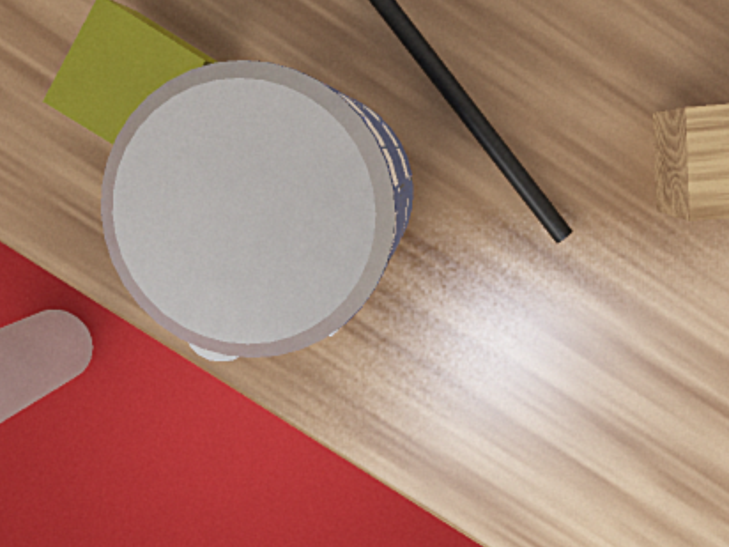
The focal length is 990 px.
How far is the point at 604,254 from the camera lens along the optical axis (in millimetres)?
334

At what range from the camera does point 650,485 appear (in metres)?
0.343

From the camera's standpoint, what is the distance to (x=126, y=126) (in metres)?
0.222

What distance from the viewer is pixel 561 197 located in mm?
333

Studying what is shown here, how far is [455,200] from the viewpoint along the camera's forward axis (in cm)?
33.6

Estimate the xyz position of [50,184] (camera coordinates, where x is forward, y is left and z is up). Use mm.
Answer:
(347, 107, 30)

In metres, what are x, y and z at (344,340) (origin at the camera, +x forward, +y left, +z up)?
(0.345, 0.007, -0.024)

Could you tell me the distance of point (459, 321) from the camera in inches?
13.43

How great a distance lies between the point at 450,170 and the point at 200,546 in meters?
1.026

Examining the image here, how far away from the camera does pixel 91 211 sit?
34.7cm

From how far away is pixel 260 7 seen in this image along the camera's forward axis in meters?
0.334
